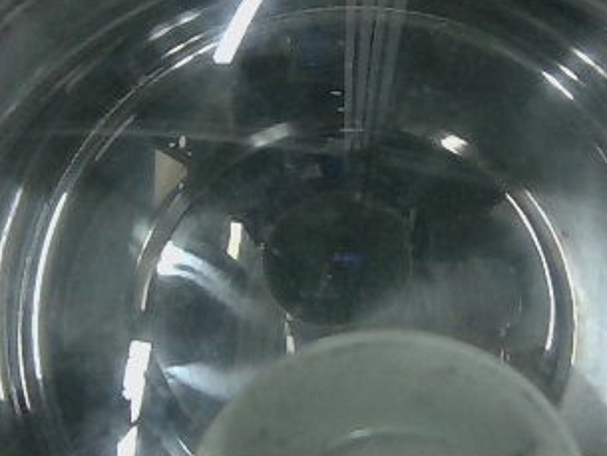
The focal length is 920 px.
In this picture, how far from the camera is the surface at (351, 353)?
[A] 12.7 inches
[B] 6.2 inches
B
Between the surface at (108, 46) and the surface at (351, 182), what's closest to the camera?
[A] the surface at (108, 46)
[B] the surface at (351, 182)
A
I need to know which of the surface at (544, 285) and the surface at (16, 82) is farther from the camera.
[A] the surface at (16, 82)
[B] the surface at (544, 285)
B
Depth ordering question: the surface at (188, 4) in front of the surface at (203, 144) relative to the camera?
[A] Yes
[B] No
A
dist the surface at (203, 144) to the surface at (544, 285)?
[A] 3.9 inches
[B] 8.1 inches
A
